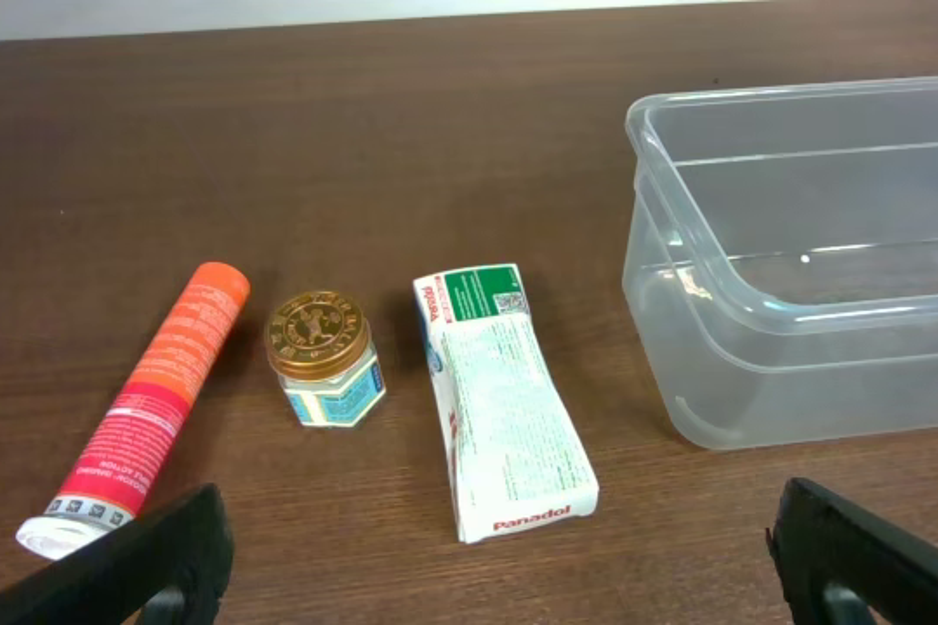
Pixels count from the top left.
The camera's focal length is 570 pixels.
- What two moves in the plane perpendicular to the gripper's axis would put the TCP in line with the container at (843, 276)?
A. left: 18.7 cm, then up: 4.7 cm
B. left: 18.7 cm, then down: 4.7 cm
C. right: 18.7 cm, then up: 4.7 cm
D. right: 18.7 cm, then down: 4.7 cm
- D
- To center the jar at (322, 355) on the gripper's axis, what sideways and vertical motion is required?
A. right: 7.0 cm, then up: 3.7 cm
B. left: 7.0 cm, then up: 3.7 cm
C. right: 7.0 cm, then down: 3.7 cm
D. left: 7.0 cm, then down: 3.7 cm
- D
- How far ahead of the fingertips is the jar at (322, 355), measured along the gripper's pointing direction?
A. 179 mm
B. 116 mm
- B
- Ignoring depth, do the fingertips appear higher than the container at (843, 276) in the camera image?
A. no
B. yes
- A
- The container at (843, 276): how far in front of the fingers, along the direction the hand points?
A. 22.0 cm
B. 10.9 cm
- A
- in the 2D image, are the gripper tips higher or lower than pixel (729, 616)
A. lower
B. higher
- B
